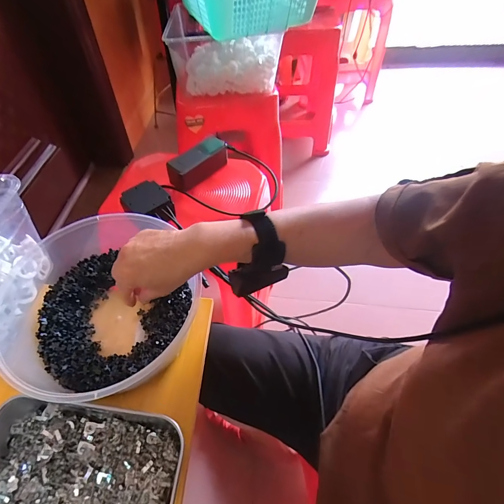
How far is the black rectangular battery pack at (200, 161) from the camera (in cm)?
62.6
